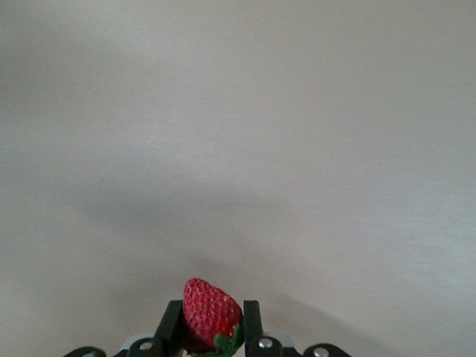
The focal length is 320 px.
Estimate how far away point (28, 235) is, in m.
0.270
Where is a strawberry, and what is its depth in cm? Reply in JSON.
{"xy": [213, 334], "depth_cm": 13.1}
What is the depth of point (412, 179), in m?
0.208
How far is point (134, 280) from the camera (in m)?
0.245
